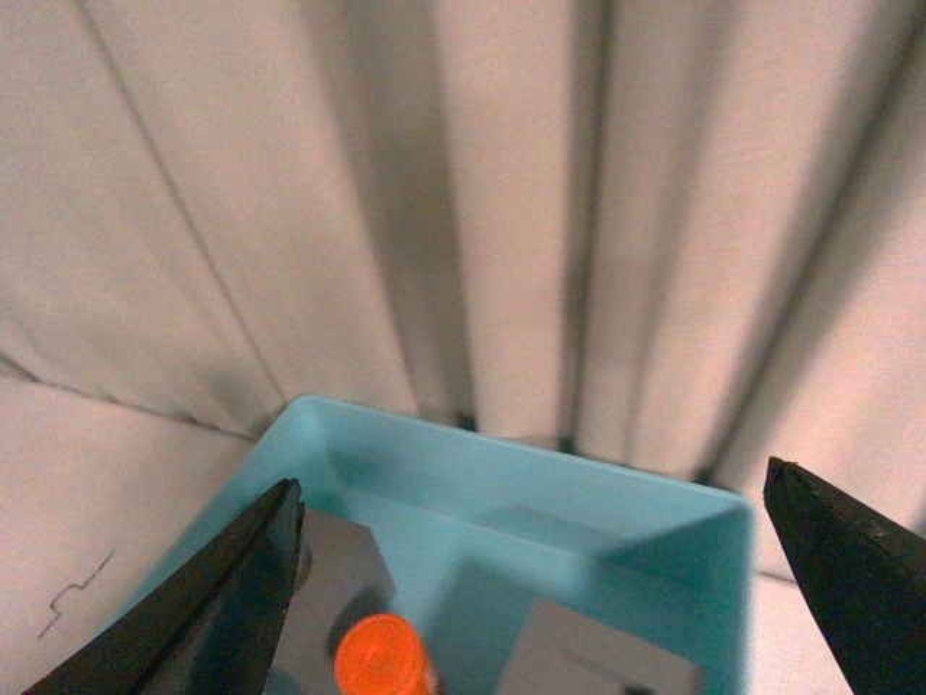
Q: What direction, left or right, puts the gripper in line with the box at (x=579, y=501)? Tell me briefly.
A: Easy: right.
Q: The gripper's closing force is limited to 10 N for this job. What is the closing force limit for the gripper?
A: The closing force limit is 10 N.
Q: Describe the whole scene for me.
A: A teal open-topped bin sits on a pale surface in front of a beige, folded curtain. Inside it are grey blocky objects and a bright orange object with a round top. Two dark gripper fingers reach in from the left and right edges of the view.
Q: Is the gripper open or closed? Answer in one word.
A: Open
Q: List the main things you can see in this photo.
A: Teal bin, grey blocks, orange round-topped object, pale curtain, dark gripper fingers
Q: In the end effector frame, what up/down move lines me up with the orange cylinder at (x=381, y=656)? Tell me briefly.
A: About 20.8cm down.
